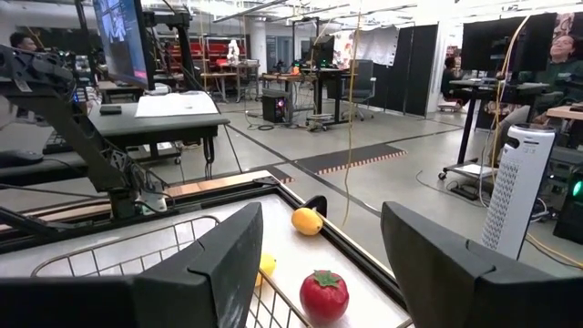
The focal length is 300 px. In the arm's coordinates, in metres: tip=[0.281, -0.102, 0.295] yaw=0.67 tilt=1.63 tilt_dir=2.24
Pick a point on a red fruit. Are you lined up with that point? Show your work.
Red fruit: pixel (324, 296)
Where the gripper would land if lowered vertically: below the picture
Offset right in the picture ≈ 0.028 m
Offset up in the picture ≈ 0.233 m
Picture right, in the arm's axes = (cos(yaw), sin(yaw)) = (cos(0.67), sin(0.67)) = (0.784, 0.621)
Picture up, in the arm's axes = (-sin(yaw), cos(yaw)) = (-0.621, 0.784)
Move = offset right · picture right + offset up · picture up = 0.028 · (0.784, 0.621) + 0.233 · (-0.621, 0.784) = (-0.123, 0.200) m
New position = tip + move = (0.281, -0.102) + (-0.123, 0.200) = (0.158, 0.098) m
Distance to move = √((-0.123)² + 0.200²) = 0.235 m
Lined up (within 0.02 m)? 0.235 ≥ 0.02, so no
